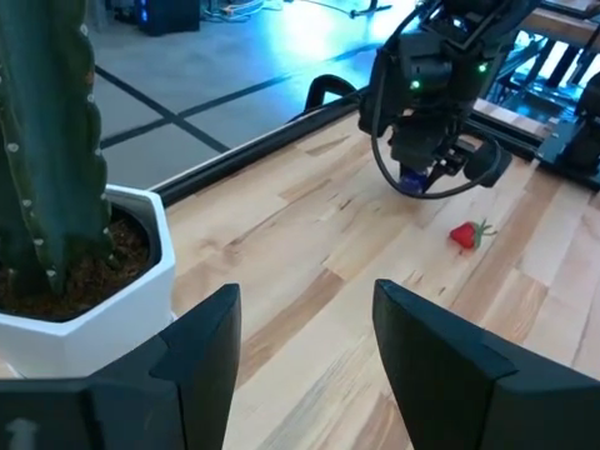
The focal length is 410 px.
am i left of the ribbed green cactus @ (28, 138)
True or false? False.
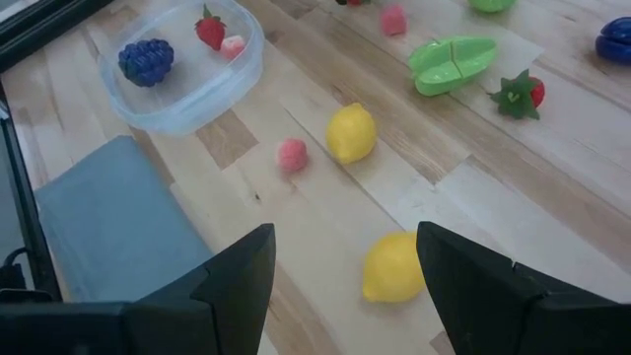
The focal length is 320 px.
am i left of the purple berry
True or false? False.
